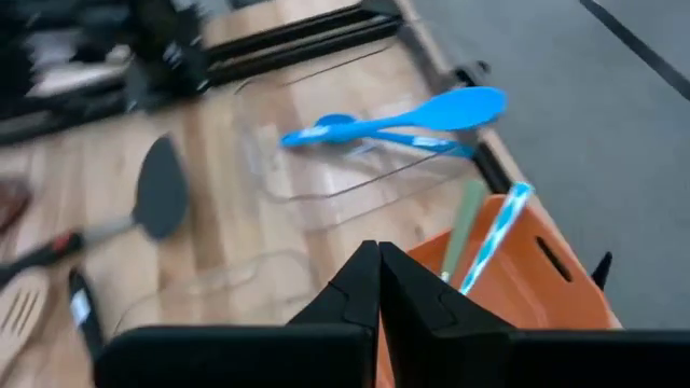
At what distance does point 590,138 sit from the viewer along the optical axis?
1.419 meters

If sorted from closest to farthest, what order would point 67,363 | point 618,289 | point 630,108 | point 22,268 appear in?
point 67,363 → point 22,268 → point 618,289 → point 630,108

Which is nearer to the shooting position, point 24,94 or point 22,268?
point 24,94

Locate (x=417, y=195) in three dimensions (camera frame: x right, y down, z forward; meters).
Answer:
(0.086, 0.000, 0.421)

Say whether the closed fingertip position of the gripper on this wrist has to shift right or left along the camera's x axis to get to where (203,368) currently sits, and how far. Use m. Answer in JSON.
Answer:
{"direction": "left", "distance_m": 0.025}

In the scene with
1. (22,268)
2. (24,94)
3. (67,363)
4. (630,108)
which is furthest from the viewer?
(630,108)

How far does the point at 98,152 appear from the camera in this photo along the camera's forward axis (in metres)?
0.504

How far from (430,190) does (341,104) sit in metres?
0.182

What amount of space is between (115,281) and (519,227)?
0.450 meters

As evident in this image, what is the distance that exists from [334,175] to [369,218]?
0.075 metres

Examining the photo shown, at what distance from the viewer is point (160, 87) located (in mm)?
515

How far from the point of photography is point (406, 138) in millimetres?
430

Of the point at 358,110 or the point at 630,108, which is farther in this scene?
the point at 630,108

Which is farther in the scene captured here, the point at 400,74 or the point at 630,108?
the point at 630,108

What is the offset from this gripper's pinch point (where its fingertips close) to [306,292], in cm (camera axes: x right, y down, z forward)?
(-5.2, 8.7, 27.1)

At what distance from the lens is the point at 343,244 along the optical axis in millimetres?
402

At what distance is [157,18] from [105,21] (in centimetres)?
6.1

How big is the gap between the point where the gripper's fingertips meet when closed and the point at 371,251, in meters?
0.015

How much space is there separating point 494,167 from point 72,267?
1.639 feet

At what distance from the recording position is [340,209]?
0.423m

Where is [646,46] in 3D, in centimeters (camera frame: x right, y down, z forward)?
(139.5, -68.8, 162.0)

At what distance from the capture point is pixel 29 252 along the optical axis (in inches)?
16.30

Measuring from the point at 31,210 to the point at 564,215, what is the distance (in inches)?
57.70

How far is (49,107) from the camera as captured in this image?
0.494 meters

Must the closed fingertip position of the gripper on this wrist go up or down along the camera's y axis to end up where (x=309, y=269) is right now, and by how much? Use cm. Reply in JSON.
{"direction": "down", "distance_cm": 6.5}

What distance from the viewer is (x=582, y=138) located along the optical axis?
1422 mm

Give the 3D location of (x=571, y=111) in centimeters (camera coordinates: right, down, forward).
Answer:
(96.7, -35.8, 149.1)
